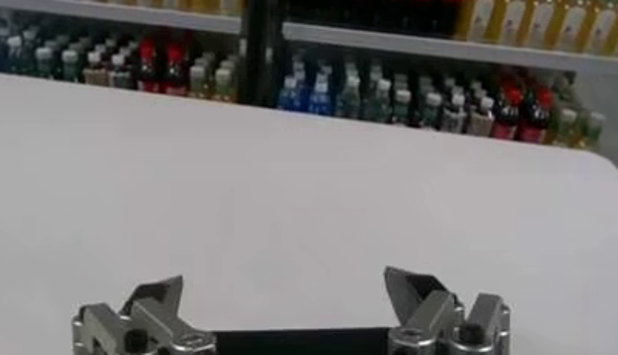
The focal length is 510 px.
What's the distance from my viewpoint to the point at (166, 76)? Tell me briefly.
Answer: From the lens, the point at (166, 76) is about 135.8 centimetres away.
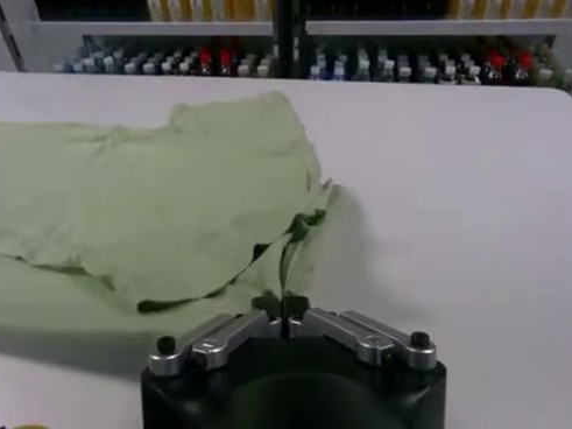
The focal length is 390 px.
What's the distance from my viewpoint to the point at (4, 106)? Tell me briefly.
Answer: From the lens, the point at (4, 106) is about 59.6 centimetres away.
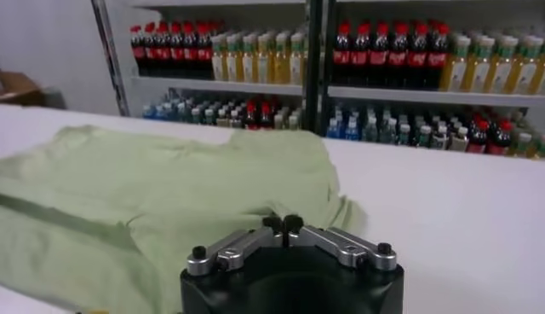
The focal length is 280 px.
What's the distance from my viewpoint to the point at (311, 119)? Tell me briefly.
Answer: From the lens, the point at (311, 119) is about 119.1 centimetres away.
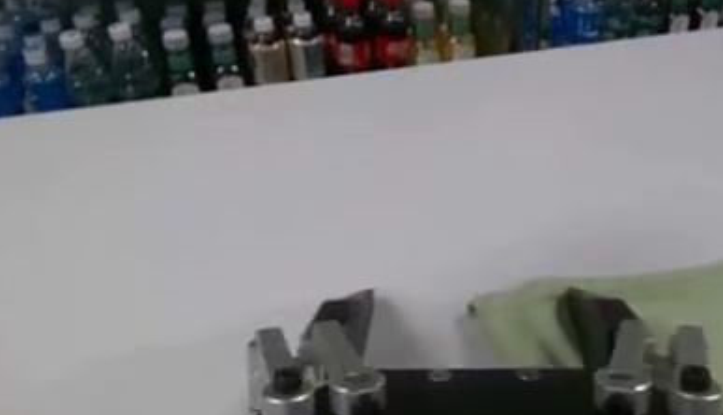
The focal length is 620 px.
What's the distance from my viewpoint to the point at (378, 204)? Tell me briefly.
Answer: From the lens, the point at (378, 204) is about 29.4 centimetres away.
